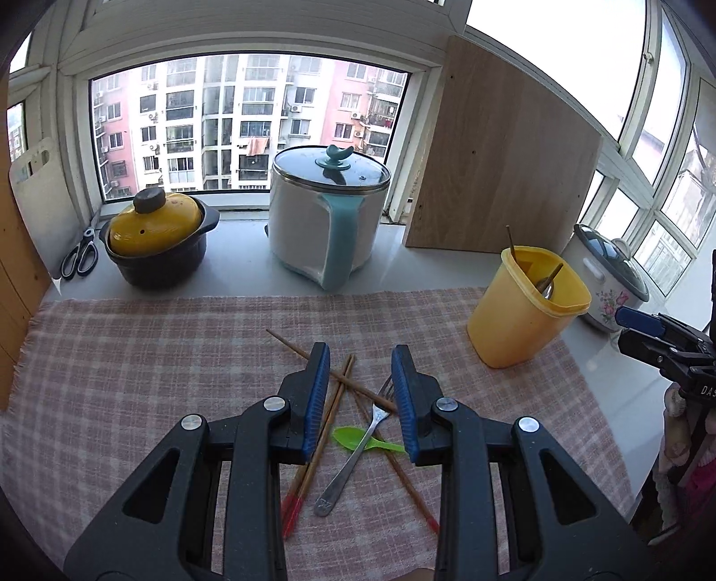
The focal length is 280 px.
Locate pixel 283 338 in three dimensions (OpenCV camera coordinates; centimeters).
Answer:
(-8.5, 6.4, 30.1)

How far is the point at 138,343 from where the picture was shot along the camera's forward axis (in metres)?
0.25

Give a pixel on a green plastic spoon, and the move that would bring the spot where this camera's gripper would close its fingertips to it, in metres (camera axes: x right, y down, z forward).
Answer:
(347, 436), offset (-0.012, 0.117, 0.110)

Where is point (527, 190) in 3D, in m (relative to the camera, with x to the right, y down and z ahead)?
(0.374, -0.203, 0.505)

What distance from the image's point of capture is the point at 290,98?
1.326 ft

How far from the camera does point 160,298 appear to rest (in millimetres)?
306

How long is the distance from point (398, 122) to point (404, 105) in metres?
0.04

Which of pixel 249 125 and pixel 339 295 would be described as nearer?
pixel 339 295

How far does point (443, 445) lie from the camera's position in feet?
0.21

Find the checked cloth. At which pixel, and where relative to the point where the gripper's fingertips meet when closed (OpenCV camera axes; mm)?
(134,367), offset (-258, 64, 98)

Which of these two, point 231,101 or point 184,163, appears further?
point 184,163

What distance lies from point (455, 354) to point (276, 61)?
1.801 ft

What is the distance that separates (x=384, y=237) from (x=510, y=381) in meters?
0.34

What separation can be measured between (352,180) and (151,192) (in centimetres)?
27.4

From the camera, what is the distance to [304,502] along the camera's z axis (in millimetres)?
187

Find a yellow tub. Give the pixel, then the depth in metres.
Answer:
(524, 309), 0.270 metres

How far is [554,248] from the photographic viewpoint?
64.4 cm

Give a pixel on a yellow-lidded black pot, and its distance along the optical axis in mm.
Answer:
(155, 237), 270 mm

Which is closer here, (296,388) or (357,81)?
(296,388)

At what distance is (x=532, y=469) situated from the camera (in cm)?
4.6

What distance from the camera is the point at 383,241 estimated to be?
1.704 feet
